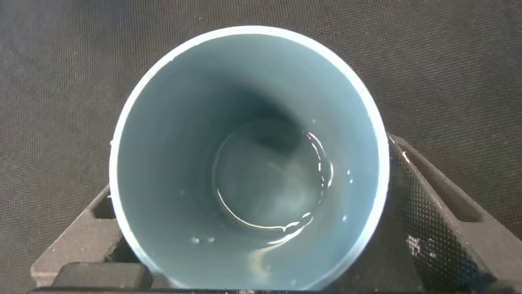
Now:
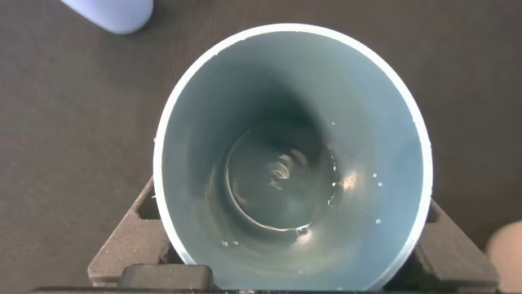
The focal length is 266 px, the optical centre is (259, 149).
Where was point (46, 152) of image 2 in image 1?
[12, 124]
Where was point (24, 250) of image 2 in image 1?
out of view
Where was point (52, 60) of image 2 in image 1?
[16, 18]
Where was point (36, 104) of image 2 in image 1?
out of view
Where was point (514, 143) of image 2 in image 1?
out of view
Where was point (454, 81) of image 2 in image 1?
[490, 37]
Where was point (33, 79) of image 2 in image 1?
out of view
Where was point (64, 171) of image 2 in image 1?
[34, 146]
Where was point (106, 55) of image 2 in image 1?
[78, 11]
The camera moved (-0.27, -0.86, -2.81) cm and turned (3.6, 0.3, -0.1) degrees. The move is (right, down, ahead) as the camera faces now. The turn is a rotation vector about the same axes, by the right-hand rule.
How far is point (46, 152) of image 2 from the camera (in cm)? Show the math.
Same point in image 1: (12, 124)
Lens distortion: small
Corrected for the turn = (12, 124) rotated by (-3.6, -0.3, 0.1) degrees = (10, 140)
Shift in x = 10 - 46 = -36 px
Pixels from centre = 10 - 259 = -249 px
Depth = (focal length × move right - pixels from centre × move ahead) / shift = (266 × (-0.27) - (-249) × (-2.81)) / (-36) = (-71.82 - 699.69) / (-36) = -771.51 / (-36) = 21.4 cm
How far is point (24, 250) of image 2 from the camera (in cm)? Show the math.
Same point in image 1: out of view, so can't triangulate
Depth ≈ 20.4 cm
